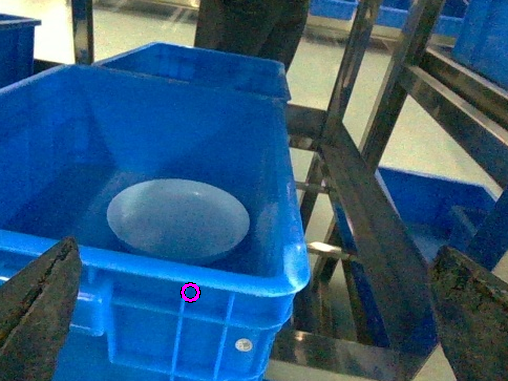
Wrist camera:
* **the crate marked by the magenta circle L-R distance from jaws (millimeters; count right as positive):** -24
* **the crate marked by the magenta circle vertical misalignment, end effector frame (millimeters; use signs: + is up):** -111
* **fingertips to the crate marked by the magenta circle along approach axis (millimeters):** 89
